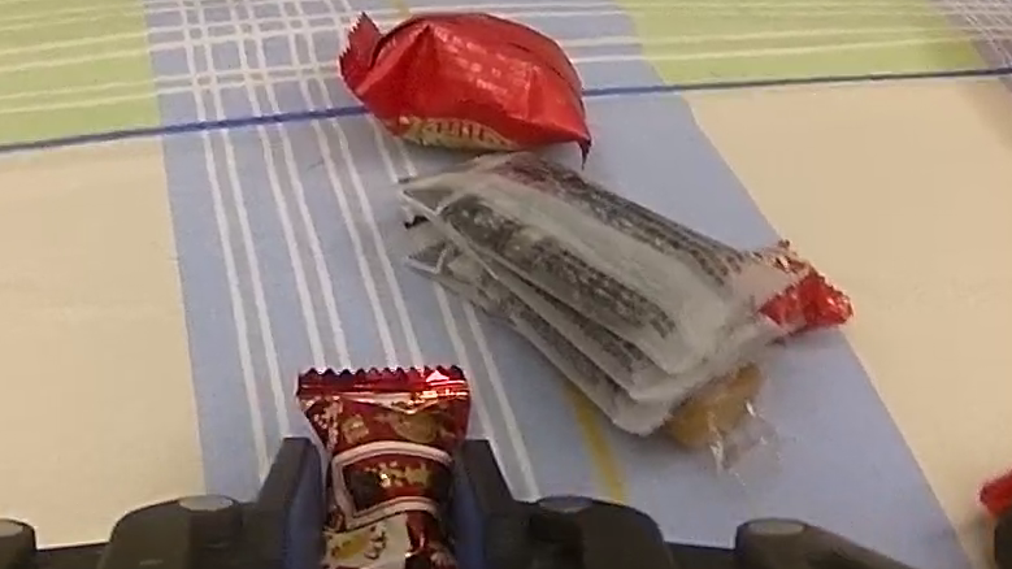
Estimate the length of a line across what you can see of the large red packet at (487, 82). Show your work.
Physical span ≈ 5.8 cm
Edges: (344, 81), (579, 83)
Apparent span = √((579 − 344)² + (83 − 81)²) = 235 px
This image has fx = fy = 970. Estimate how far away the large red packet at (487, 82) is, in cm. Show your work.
Distance from the camera = focal length × physical span ÷ apparent span = 970 × 5.8 ÷ 235 = 23.9 cm
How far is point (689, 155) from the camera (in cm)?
25.5
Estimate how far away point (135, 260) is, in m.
0.211
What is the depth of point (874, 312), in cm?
21.7
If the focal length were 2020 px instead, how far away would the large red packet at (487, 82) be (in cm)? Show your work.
Distance from the camera = focal length × physical span ÷ apparent span = 2020 × 5.8 ÷ 235 = 49.9 cm
